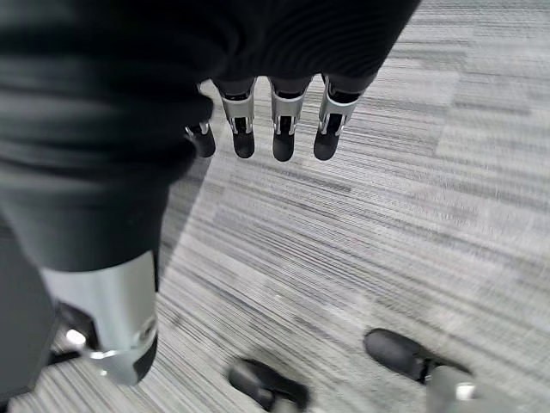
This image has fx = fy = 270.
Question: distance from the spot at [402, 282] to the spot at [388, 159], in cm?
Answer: 24.6

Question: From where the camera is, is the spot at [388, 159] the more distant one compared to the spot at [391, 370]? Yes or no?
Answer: yes

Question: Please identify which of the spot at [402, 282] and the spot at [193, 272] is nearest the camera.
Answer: spot at [402, 282]

